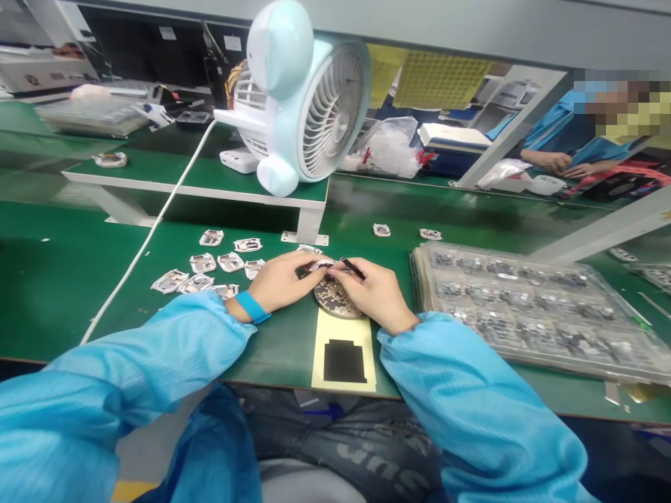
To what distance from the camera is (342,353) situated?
30.9 cm

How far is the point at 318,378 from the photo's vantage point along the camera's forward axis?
11.08 inches

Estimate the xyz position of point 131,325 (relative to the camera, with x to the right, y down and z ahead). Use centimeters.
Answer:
(-30.2, 14.5, 29.6)

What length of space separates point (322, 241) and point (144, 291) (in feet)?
1.066

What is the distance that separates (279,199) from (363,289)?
0.705 feet

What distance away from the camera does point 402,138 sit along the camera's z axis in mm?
682

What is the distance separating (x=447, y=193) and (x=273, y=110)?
2.463 feet

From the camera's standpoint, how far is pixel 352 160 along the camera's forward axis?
721 millimetres

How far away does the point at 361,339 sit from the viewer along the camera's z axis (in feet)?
1.078

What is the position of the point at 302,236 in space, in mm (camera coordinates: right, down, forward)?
(-65, -40, 424)

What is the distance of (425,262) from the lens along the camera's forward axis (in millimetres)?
412

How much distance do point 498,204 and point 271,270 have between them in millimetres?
945

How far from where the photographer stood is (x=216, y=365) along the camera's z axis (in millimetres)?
232

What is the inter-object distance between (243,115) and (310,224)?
0.220 meters

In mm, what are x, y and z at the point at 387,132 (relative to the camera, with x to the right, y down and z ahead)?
(155, -474, 663)

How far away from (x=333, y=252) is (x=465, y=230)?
573 mm

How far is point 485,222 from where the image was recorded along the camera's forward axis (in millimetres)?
949

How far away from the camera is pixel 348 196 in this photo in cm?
80.1
